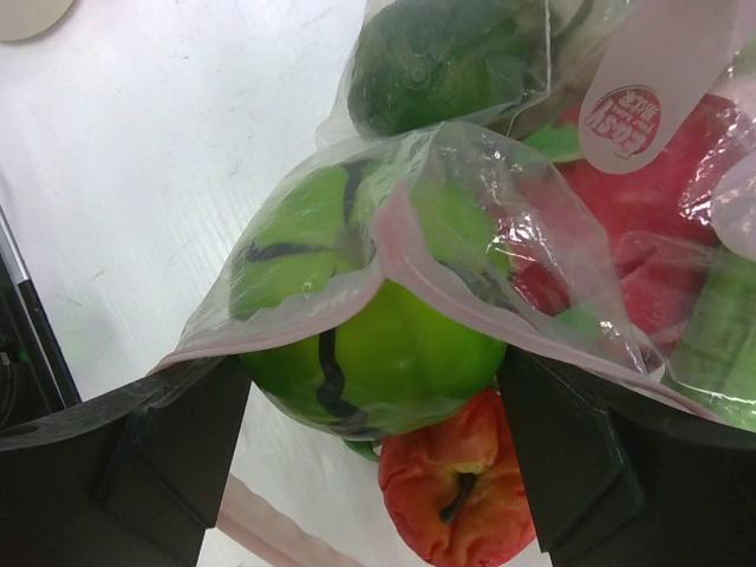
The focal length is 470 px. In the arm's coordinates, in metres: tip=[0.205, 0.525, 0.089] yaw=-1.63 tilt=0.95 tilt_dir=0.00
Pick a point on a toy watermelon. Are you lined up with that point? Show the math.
Toy watermelon: pixel (384, 354)
Going straight down, the gripper lands at: (366, 340)
Offset right in the picture: about 0.008 m
Offset up in the picture: about -0.002 m
Picture right, in the arm's axes = (cos(yaw), sin(yaw)) = (cos(-1.63), sin(-1.63)) = (-0.059, -0.998)
Picture up, in the arm's axes = (-sin(yaw), cos(yaw)) = (0.998, -0.059)
Move = offset right * picture right + offset up * picture up = 0.008 * (-0.059, -0.998) + (-0.002) * (0.998, -0.059) = (-0.002, -0.008) m
New position = tip + move = (0.205, 0.525) + (-0.002, -0.008) = (0.203, 0.517) m
Distance to move = sqrt((-0.002)^2 + (-0.008)^2) = 0.008 m
Lined up (within 0.02 m)? 0.008 < 0.02, so yes
